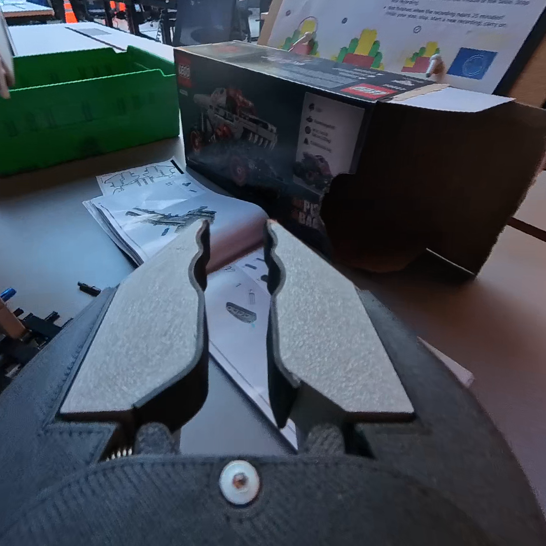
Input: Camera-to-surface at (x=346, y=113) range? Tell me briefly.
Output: Estimated at 24.0 centimetres.
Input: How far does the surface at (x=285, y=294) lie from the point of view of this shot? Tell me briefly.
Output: 9.4 centimetres.
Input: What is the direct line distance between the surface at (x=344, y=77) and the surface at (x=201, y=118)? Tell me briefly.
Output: About 17.0 centimetres, straight-line.
